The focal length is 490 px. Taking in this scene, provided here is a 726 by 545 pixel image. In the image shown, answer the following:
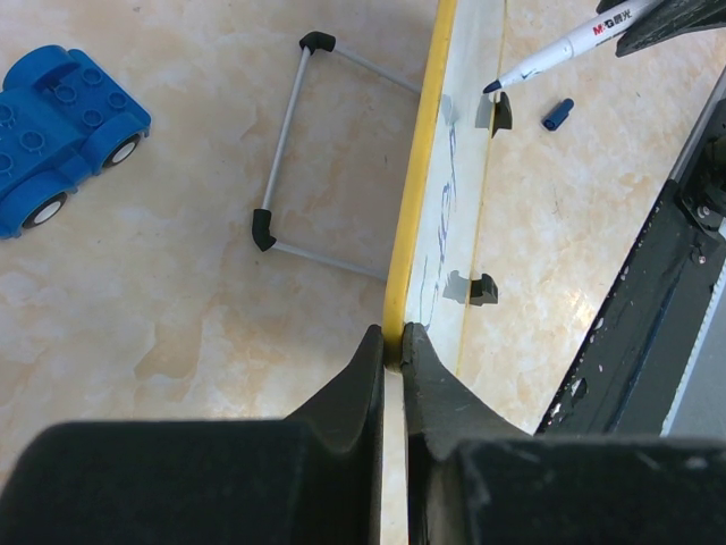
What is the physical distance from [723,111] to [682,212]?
0.171 m

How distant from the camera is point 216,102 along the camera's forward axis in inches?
12.10

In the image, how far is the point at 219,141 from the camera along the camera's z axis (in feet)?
1.000

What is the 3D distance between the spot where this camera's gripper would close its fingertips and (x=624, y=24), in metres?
0.146

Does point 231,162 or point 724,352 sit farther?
point 724,352

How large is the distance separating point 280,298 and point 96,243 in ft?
0.337

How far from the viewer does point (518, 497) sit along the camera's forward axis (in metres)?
0.031

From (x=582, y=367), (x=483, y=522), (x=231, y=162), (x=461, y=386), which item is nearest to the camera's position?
(x=483, y=522)

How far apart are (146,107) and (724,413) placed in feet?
1.930

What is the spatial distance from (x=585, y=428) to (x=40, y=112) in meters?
0.427

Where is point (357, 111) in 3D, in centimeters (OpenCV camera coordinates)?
(-0.3, -11.4, 34.8)

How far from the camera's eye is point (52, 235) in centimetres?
26.1

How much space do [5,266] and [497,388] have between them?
31.6 cm

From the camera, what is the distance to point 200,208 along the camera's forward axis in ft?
0.964

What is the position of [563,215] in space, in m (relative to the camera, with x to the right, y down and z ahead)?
(0.179, -0.051, 0.427)

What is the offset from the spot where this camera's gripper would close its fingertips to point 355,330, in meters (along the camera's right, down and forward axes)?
(-0.015, 0.019, 0.174)

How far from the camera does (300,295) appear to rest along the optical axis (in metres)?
0.311

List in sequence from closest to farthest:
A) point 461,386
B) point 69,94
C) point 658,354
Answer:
1. point 461,386
2. point 69,94
3. point 658,354

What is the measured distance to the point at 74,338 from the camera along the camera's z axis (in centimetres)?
25.8

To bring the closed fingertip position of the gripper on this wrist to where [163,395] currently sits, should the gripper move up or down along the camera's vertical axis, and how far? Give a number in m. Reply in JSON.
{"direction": "down", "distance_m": 0.047}

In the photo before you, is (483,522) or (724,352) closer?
(483,522)

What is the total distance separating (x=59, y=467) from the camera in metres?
0.034

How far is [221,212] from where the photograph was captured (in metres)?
0.299

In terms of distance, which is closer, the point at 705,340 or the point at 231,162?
the point at 231,162

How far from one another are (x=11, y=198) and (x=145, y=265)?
6.8 centimetres

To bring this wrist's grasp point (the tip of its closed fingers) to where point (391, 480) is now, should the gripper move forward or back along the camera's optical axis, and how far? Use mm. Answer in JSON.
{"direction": "back", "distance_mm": 63}

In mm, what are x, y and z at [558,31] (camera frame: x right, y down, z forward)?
(191, -235, 463)
